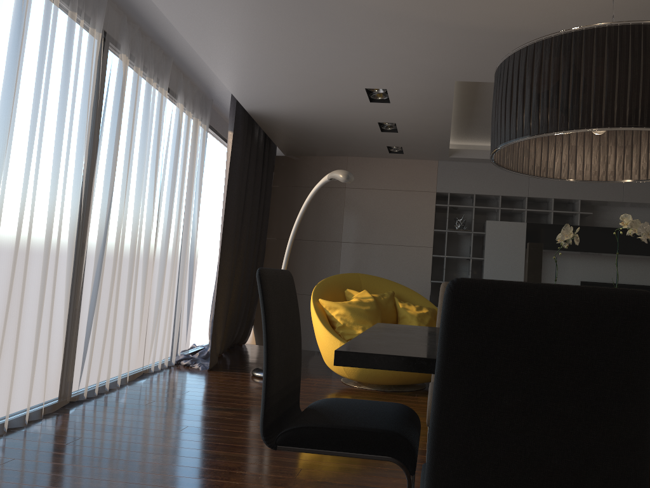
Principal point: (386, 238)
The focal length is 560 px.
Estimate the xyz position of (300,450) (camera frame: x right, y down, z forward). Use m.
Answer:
(-0.27, 0.67, 1.75)

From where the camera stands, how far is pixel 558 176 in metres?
2.28

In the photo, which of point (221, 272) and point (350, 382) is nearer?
point (350, 382)

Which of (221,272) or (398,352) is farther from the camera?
(221,272)

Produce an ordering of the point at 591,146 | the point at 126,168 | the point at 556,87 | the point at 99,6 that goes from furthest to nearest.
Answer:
the point at 126,168 → the point at 99,6 → the point at 591,146 → the point at 556,87

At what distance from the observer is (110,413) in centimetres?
351

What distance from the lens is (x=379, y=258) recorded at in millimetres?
7026

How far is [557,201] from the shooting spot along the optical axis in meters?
7.08

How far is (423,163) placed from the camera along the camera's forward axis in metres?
7.07

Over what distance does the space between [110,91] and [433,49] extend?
88.2 inches

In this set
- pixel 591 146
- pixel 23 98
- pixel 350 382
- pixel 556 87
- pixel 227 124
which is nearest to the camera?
pixel 556 87

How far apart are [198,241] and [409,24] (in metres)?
3.47

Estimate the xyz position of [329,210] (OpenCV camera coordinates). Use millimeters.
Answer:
(-735, -357, 7169)

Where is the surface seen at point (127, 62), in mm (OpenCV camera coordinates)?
(-1858, -1264, 4016)

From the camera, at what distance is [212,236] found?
21.3 ft

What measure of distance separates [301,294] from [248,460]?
4685 mm

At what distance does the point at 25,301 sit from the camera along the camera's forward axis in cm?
310

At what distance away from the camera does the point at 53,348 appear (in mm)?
3366

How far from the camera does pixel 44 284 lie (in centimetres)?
316

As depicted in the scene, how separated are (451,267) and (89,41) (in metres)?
4.94

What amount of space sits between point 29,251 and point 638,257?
6541mm

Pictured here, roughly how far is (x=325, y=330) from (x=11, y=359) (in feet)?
7.52

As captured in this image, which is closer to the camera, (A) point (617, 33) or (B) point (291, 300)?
(A) point (617, 33)
